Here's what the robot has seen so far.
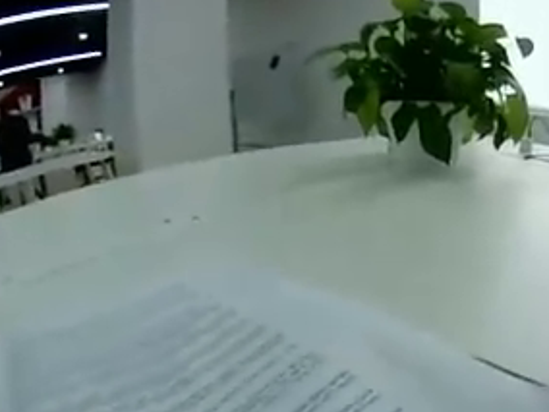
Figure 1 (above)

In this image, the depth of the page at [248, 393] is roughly 15.2 cm.
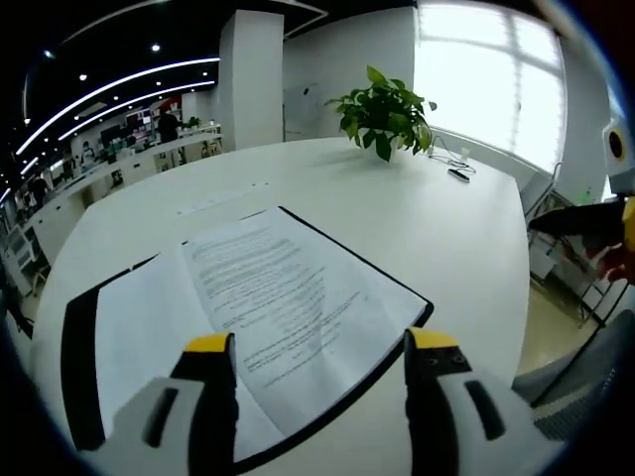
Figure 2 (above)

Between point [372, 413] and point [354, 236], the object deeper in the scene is point [354, 236].
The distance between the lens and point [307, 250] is 27.2 cm.
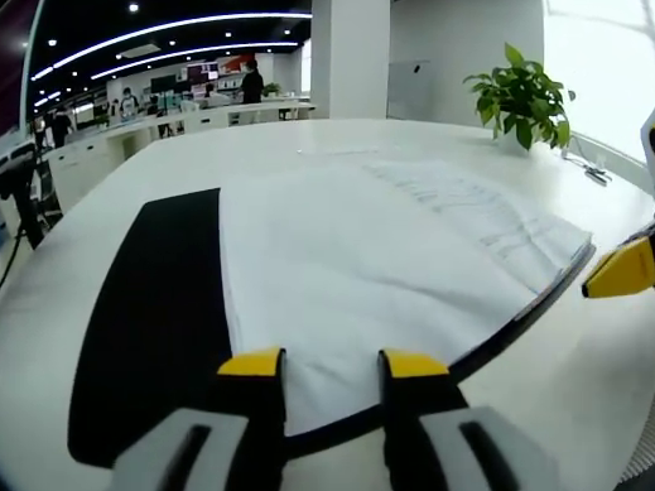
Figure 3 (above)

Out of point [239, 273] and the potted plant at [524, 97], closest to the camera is point [239, 273].
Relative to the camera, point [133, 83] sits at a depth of 444.4 cm.
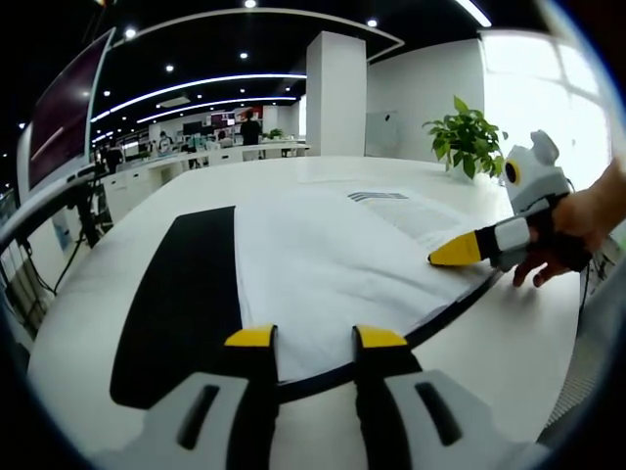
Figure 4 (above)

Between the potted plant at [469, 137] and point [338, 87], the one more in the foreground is the potted plant at [469, 137].
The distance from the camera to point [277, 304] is 14.2 cm.
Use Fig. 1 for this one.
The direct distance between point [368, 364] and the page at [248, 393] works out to 5.3 cm.
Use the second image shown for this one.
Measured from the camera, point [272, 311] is 19.1 cm away.
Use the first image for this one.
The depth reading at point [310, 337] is 18.8 cm.
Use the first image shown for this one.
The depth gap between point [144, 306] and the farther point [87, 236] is 22.6 cm.
